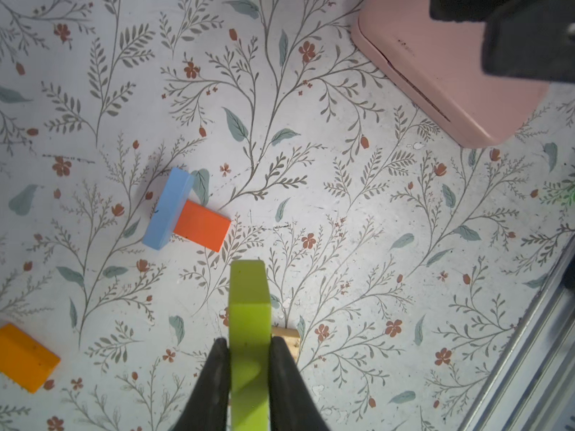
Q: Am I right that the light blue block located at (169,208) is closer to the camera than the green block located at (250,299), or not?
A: no
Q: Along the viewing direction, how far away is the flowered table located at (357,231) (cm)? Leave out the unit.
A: 25.0
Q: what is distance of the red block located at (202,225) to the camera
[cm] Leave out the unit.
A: 20.5
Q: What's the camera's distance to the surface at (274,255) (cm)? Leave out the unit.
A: 23.6
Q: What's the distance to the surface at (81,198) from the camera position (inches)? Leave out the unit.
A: 7.7
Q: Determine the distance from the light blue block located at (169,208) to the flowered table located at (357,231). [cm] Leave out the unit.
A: 17.5
